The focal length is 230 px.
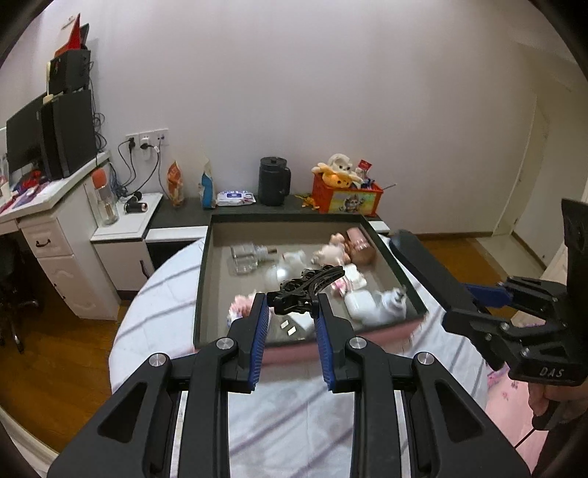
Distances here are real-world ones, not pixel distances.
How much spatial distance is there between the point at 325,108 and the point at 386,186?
675mm

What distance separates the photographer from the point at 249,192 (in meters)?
1.19

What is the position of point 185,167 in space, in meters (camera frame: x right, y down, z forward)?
(-0.539, -0.388, 1.048)

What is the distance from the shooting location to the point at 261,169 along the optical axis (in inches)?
41.46

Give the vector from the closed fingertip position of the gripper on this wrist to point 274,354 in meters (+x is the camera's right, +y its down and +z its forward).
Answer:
(-0.014, 0.083, 0.087)

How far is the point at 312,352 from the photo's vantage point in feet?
0.75

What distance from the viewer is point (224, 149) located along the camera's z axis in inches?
41.27

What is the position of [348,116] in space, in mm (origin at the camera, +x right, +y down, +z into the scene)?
(322, -675, 1063)

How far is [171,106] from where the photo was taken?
33.13 inches

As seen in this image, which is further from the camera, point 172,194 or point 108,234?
point 172,194

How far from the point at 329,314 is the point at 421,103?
1.55m

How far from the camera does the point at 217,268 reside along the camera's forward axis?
0.34 metres

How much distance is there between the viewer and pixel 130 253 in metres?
0.84

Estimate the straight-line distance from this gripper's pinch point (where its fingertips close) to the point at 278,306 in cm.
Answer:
0.8

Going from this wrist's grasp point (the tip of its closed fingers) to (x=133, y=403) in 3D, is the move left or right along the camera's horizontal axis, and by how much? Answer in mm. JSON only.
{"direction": "left", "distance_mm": 51}

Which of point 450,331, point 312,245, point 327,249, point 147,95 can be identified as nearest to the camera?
point 450,331

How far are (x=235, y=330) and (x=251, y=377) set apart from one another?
2.4 centimetres

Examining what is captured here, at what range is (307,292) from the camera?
0.13m

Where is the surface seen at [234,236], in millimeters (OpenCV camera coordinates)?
(-95, -8, 389)

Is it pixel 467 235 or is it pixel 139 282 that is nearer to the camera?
pixel 139 282

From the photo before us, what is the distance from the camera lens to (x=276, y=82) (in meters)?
0.89

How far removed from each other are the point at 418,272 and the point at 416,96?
144.8 cm

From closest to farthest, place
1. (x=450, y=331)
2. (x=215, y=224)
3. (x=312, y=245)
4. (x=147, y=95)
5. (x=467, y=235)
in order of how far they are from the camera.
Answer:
(x=450, y=331)
(x=215, y=224)
(x=312, y=245)
(x=147, y=95)
(x=467, y=235)

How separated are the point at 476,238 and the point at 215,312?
3.03m

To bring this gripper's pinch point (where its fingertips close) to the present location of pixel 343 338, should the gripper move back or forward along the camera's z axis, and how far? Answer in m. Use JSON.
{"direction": "back", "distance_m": 0.048}

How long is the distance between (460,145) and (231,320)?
194.5 centimetres

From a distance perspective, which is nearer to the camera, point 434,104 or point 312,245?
point 312,245
